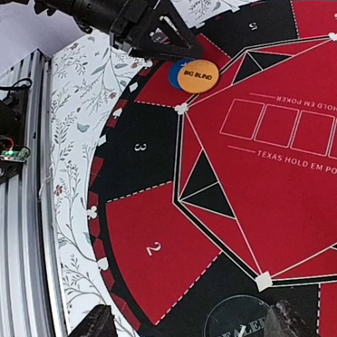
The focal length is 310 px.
| lateral correction for the black DEALER chip seen at (x=237, y=331) (cm) | 3.9 to the right |
| fingers to the black DEALER chip seen at (x=237, y=331) forward along the tool axis (cm) | 7.4 |
